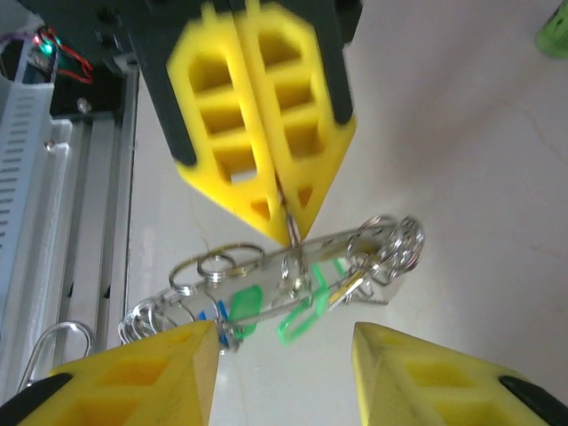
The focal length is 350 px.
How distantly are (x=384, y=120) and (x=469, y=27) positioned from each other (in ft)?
0.629

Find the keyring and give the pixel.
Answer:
(389,252)

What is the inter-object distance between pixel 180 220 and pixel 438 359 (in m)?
0.265

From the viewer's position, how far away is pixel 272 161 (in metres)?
0.096

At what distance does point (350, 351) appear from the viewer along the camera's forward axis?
0.863 feet

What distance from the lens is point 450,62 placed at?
0.398 meters

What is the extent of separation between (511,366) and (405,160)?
192mm

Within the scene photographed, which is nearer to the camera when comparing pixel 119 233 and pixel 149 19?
pixel 149 19

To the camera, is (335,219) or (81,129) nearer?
(335,219)

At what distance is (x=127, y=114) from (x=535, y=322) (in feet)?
1.359

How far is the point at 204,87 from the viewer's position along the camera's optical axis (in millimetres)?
96

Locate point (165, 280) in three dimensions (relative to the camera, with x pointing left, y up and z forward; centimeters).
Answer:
(9.5, -5.4, 28.3)

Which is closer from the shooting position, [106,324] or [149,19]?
[149,19]

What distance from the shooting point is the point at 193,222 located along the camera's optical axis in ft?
1.001

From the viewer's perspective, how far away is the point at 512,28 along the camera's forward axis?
425 millimetres

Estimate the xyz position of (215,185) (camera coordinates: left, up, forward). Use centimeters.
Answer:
(1.8, 0.8, 9.6)

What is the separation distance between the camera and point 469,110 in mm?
368

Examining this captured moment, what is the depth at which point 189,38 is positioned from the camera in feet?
0.291
